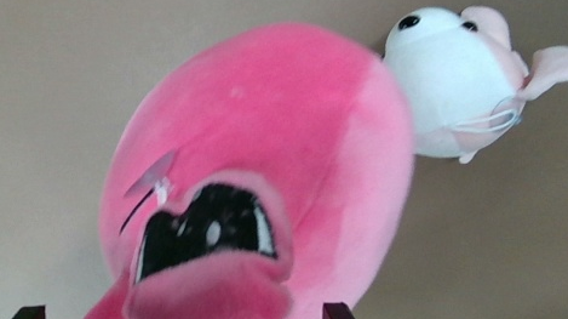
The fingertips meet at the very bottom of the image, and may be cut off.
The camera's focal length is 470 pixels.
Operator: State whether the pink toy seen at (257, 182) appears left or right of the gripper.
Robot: right
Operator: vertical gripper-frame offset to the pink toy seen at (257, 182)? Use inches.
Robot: 1.9 up
